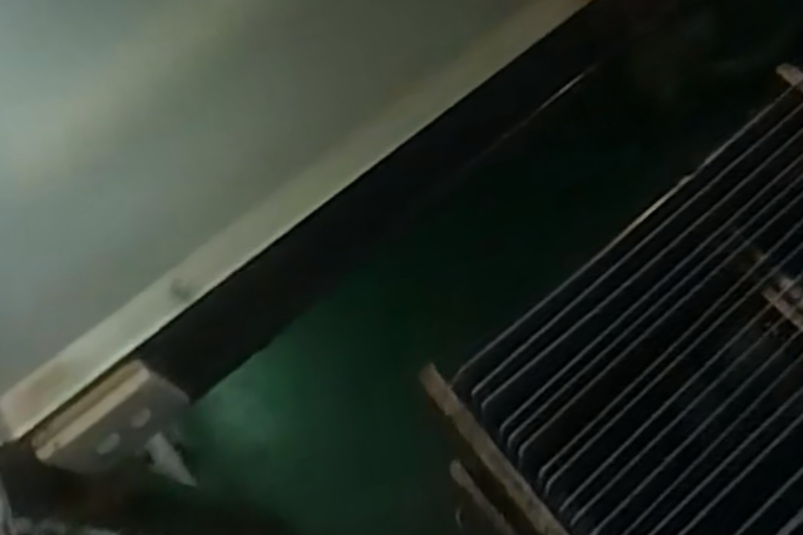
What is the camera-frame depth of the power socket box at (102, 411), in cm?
62.6
